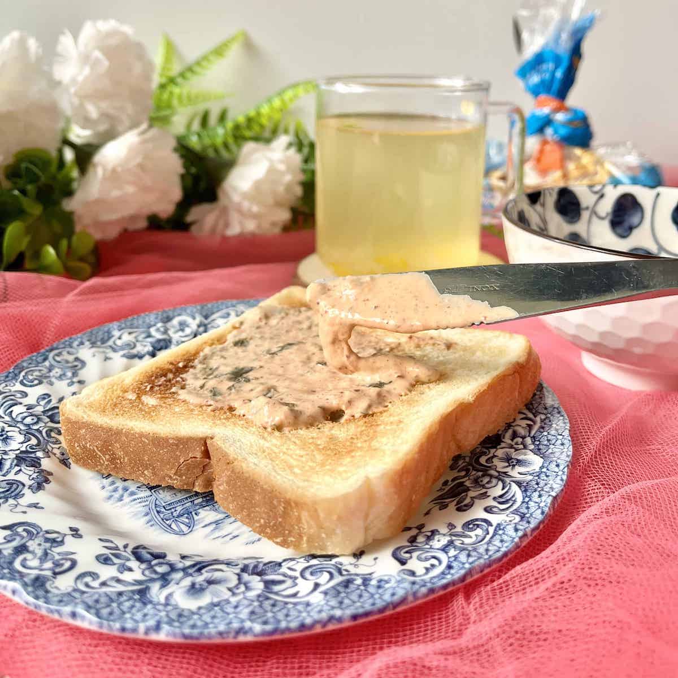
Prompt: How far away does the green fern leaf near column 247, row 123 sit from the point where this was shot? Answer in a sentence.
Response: The green fern leaf near column 247, row 123 sits 60.4 cm from the camera.

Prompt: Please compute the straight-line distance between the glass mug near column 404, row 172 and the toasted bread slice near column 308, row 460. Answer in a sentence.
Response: The distance of the glass mug near column 404, row 172 from the toasted bread slice near column 308, row 460 is about 18.3 cm.

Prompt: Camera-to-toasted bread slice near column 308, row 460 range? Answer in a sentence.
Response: From where the picture was taken, the toasted bread slice near column 308, row 460 is about 36.4 cm away.

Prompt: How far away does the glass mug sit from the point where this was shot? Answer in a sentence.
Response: The distance between the lens and the glass mug is 50.3 cm.

